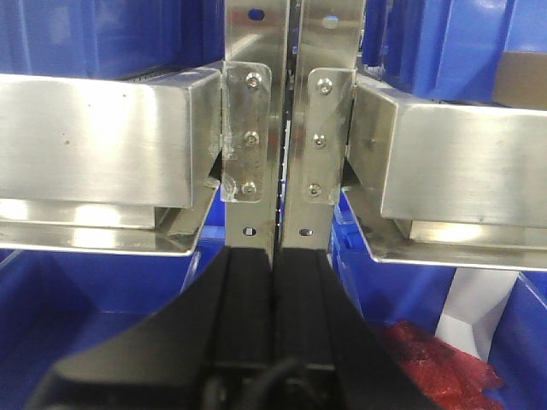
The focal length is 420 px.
How far does the camera sit from pixel (448, 220)?
a. 52.6 cm b. 243.4 cm c. 24.4 cm d. 113.1 cm
c.
How far away does pixel (55, 134) sit from the point where this was shot?
a. 21.5 cm b. 9.8 cm
a.
Checking: how far is pixel (357, 216) from pixel (332, 295)?
a. 26.3 cm b. 89.7 cm c. 48.5 cm
a.
is pixel (332, 295) behind pixel (55, 192) depth-wise
a. Yes b. No
b.
